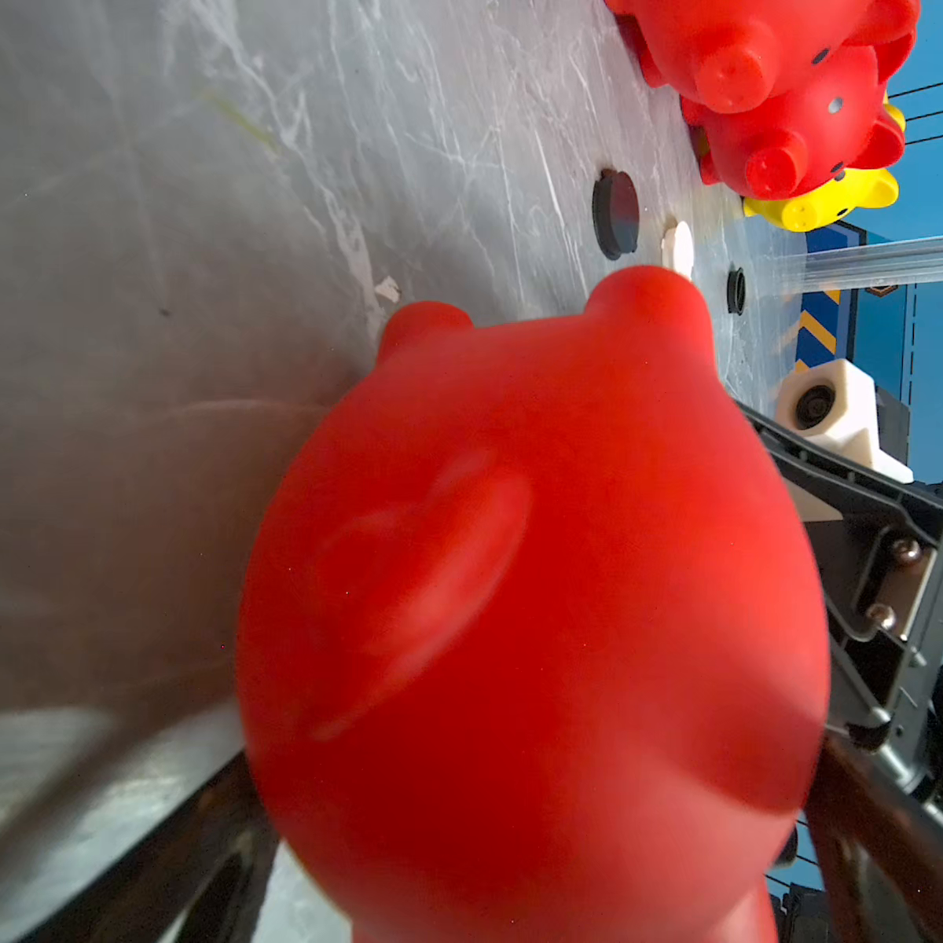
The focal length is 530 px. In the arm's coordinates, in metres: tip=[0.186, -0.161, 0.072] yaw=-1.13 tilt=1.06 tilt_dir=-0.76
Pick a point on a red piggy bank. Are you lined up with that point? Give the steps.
Red piggy bank: pixel (731, 50)
Where the gripper would land if lowered straight down: (550, 762)
Offset right in the image ≈ 0.148 m
Offset up in the image ≈ 0.179 m
Image right, in the arm's axes = (cos(yaw), sin(yaw)) = (cos(-1.13), sin(-1.13)) = (0.427, -0.904)
Image up, in the arm's axes = (-sin(yaw), cos(yaw)) = (0.904, 0.427)
Move = offset right · image right + offset up · image up = 0.148 · (0.427, -0.904) + 0.179 · (0.904, 0.427) = (0.225, -0.057) m
New position = tip + move = (0.186, -0.161) + (0.225, -0.057) = (0.411, -0.218) m
Length of the move = √(0.225² + (-0.057)²) = 0.232 m
Lined up (within 0.02 m)? 0.232 ≥ 0.02, so no
